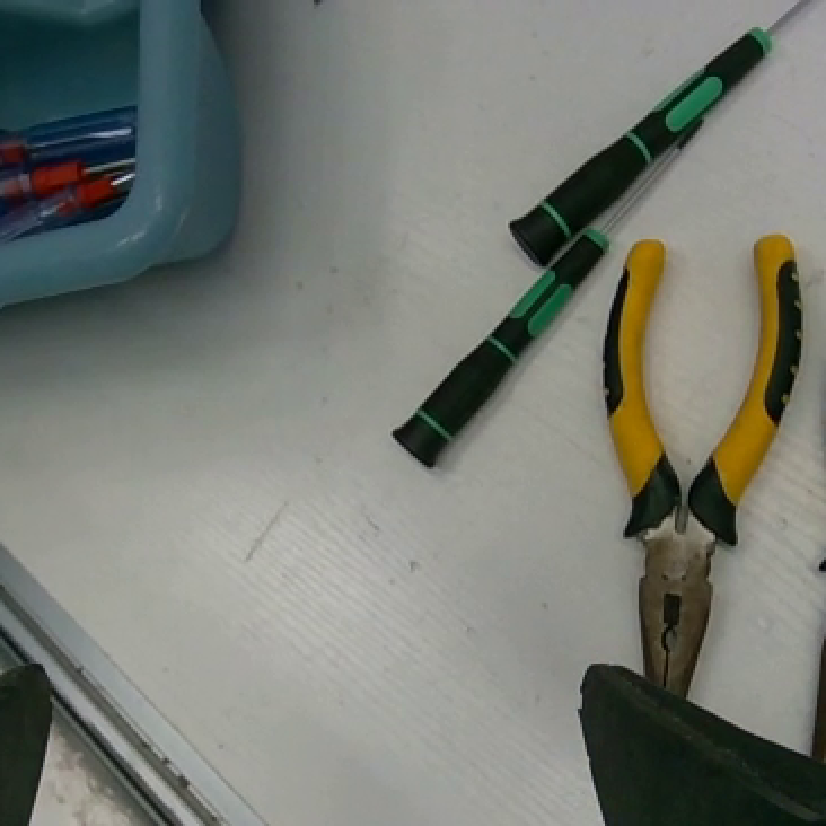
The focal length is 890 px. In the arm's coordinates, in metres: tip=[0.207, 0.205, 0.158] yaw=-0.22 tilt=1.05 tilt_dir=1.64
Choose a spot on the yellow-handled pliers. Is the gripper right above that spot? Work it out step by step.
Yellow-handled pliers: pixel (680, 535)
Spot straight below the gripper: (536, 678)
Gap right in the image ≈ 0.050 m
Gap up in the image ≈ 0.044 m
Image right, in the arm's axes = (cos(yaw), sin(yaw)) = (cos(-0.22), sin(-0.22)) = (0.976, -0.218)
Image up, in the arm's axes = (-sin(yaw), cos(yaw)) = (0.218, 0.976)
Move = gap right × image right + gap up × image up = 0.050 × (0.976, -0.218) + 0.044 × (0.218, 0.976) = (0.058, 0.032) m
New position = tip + move = (0.207, 0.205) + (0.058, 0.032) = (0.265, 0.237) m
Distance to move = √(0.058² + 0.032²) = 0.066 m
Lined up (within 0.02 m)? 0.066 ≥ 0.02, so no
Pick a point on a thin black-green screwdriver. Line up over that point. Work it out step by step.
Thin black-green screwdriver: pixel (614, 168)
Spot straight below the gripper: (536, 678)
Gap right in the image ≈ 0.038 m
Gap up in the image ≈ 0.169 m
Image right, in the arm's axes = (cos(yaw), sin(yaw)) = (cos(-0.22), sin(-0.22)) = (0.976, -0.218)
Image up, in the arm's axes = (-sin(yaw), cos(yaw)) = (0.218, 0.976)
Move = gap right × image right + gap up × image up = 0.038 × (0.976, -0.218) + 0.169 × (0.218, 0.976) = (0.074, 0.157) m
New position = tip + move = (0.207, 0.205) + (0.074, 0.157) = (0.281, 0.362) m
Distance to move = √(0.074² + 0.157²) = 0.174 m
Lined up already (within 0.02 m)? 0.174 ≥ 0.02, so no
